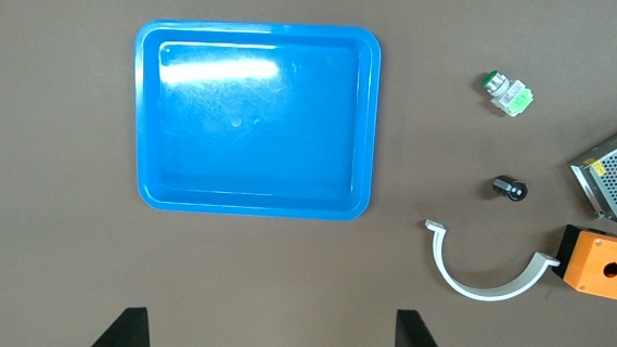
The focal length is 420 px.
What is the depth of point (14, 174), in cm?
64.1
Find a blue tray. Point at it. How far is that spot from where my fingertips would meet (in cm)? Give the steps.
Where the fingertips would meet: pixel (272, 333), depth ≈ 16.4 cm
Blue tray: pixel (257, 113), depth ≈ 60.5 cm
Forward = object depth − fingertip depth = 60.5 − 16.4 = 44.1 cm
Right of the fingertips ≈ -4.8 cm
Down from the fingertips ≈ -15.1 cm
Distance = √(forward² + right² + down²) = √(44.1² + (-4.8)² + (-15.1)²) = 46.9 cm
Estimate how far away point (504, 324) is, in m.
0.65
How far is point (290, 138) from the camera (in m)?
0.61
